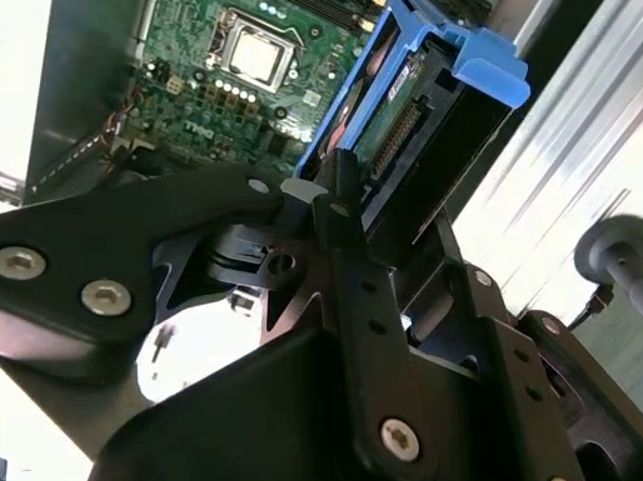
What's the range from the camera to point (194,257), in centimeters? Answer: 10.5cm
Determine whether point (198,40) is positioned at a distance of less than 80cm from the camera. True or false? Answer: True
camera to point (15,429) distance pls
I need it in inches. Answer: 2.7in
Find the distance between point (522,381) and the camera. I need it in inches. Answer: 3.4in
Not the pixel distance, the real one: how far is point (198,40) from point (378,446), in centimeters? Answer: 40.7cm
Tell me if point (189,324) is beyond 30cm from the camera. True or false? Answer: True
